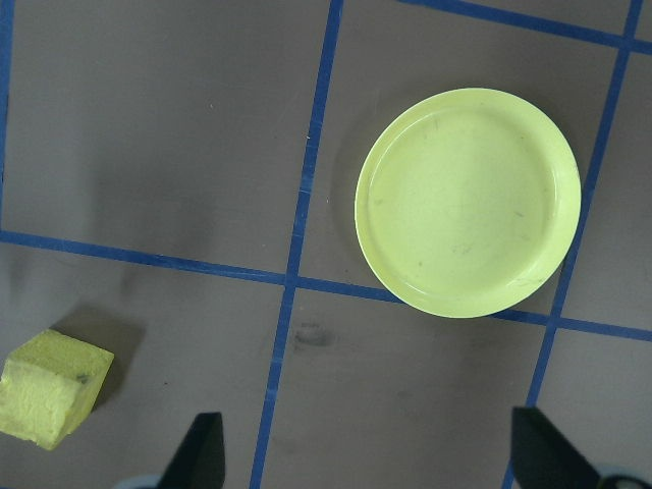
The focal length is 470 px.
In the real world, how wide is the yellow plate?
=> 18.3 centimetres
